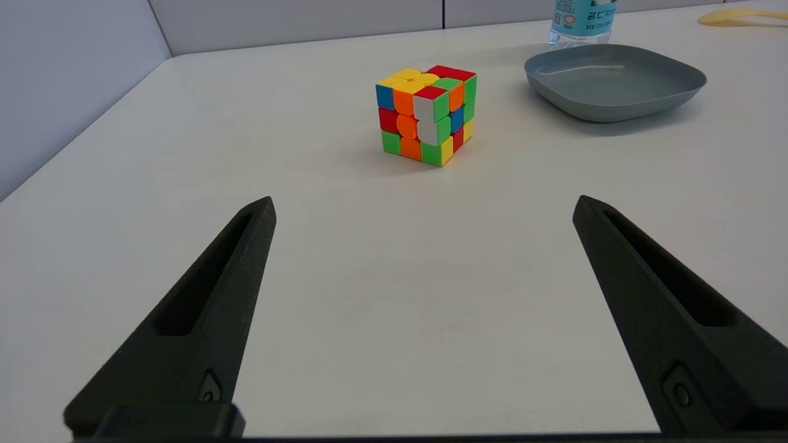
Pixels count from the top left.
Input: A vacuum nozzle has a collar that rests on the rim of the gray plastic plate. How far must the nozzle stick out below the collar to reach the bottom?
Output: Approx. 22 millimetres.
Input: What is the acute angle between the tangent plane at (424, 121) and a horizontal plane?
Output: Approx. 87 deg.
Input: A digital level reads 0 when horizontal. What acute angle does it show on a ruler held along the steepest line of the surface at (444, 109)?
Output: Approx. 89 deg.
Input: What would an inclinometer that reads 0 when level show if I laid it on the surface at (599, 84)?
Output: Approx. 2 deg.
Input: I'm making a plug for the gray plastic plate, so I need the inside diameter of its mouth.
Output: Approx. 136 millimetres.
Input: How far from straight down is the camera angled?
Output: Approx. 49 deg.
